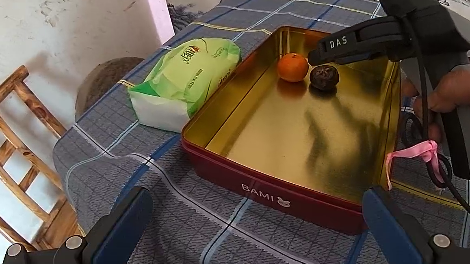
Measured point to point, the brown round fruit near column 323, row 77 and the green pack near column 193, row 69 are 157 mm apart.
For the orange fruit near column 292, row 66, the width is 40 mm.
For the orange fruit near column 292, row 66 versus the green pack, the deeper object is the orange fruit.
